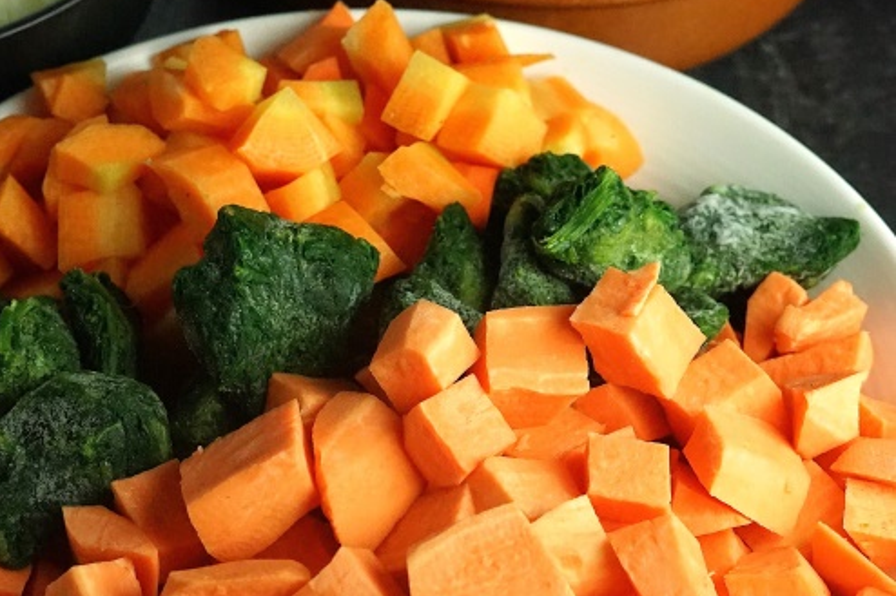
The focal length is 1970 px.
### Give your best guess for how wide the green vegetable at (272, 301) is. Answer in meters.
0.046

### Estimate how far from the lens the green vegetable at (272, 301) is. Answer in meters.
0.433

